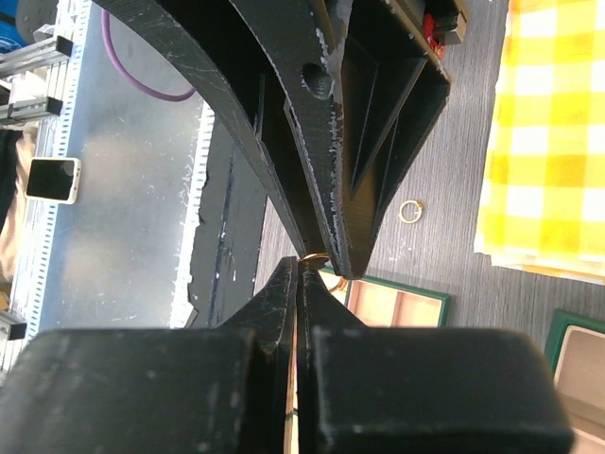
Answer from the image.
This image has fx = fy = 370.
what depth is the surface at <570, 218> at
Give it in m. 0.282 meters
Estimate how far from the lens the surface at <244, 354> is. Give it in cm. 3.8 centimeters
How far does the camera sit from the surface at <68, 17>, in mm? 717 millimeters
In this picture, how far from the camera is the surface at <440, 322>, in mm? 306 millimeters
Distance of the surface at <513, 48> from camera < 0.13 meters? no
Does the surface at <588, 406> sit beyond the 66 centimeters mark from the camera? no
